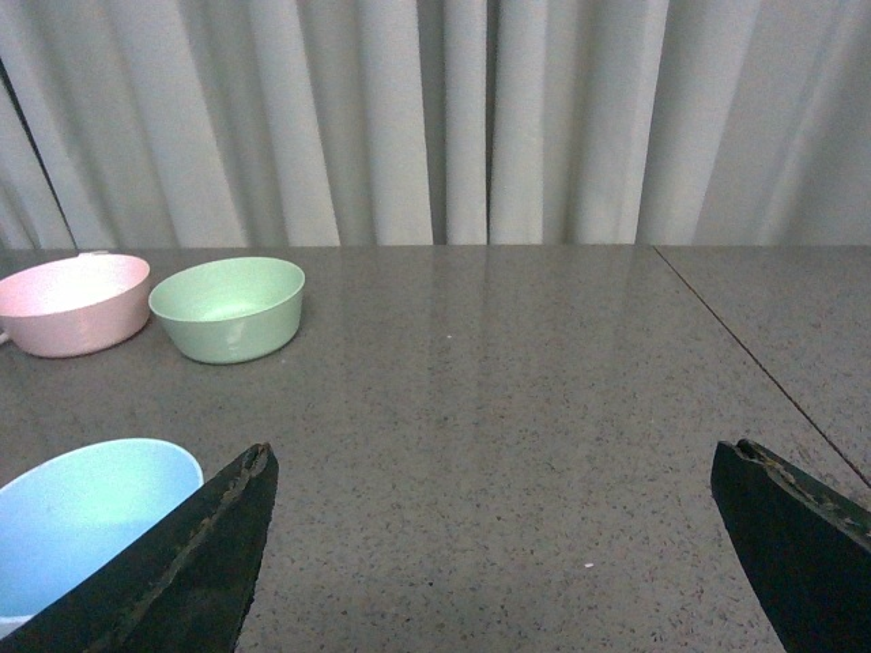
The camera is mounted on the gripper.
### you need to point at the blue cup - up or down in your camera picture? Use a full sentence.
To face the blue cup head-on, the arm should shift in its camera frame down.

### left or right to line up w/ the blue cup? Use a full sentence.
Measured against the claw, the blue cup lies left.

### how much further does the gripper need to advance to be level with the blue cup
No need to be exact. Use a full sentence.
Projected onto the approach axis, the distance from the fingertips to the blue cup comes to 7 cm.

